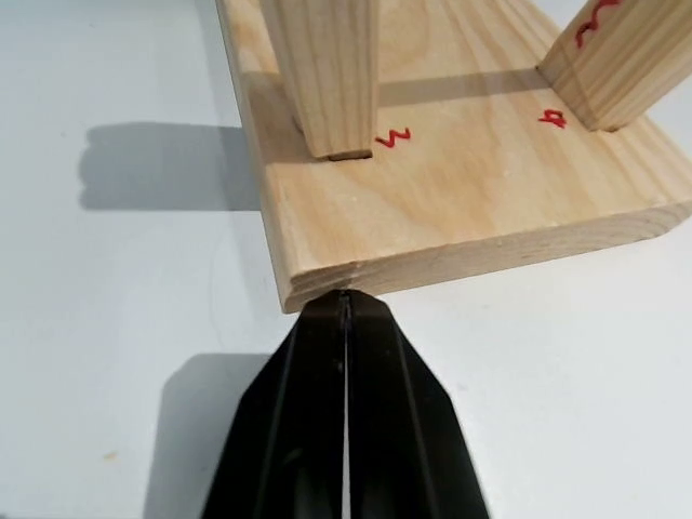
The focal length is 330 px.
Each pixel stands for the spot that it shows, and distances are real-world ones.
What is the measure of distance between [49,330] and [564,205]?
0.504 feet

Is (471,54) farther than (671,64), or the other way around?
(471,54)

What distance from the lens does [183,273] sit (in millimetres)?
102

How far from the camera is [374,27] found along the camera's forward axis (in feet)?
0.22

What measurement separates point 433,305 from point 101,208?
4.51 inches

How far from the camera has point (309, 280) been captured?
8.8 cm

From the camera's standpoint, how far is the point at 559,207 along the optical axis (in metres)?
0.10

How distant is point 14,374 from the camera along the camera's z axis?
0.281 feet

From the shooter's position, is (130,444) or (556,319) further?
(556,319)

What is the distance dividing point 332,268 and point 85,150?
0.11m

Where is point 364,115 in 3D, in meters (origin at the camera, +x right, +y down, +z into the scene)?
(0.005, -0.043, 0.087)

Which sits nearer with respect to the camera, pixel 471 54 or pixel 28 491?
pixel 28 491

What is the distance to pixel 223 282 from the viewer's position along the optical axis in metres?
0.10

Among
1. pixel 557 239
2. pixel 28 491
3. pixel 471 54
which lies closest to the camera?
pixel 28 491

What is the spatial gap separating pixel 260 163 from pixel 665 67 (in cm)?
12.5

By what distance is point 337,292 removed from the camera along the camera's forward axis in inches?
3.67

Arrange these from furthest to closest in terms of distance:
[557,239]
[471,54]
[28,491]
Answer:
1. [471,54]
2. [557,239]
3. [28,491]

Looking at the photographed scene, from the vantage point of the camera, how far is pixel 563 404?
95mm

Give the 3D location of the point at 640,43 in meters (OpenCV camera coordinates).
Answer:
(0.087, -0.069, 0.094)

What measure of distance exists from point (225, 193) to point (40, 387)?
7.6 cm

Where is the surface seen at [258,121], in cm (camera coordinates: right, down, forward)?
(-2.6, -4.8, 10.0)

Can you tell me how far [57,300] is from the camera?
9.5cm
